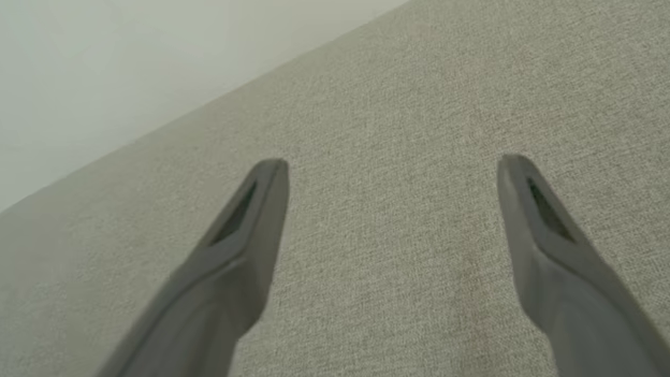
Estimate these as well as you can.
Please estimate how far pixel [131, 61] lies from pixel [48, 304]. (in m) About 0.401 metres.
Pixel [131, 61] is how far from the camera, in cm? About 69.3 centimetres.
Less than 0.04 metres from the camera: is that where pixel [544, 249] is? Nope.
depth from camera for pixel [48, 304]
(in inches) About 14.8 inches.
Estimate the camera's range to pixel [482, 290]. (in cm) About 19.1 centimetres.
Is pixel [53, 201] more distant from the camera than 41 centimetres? Yep.
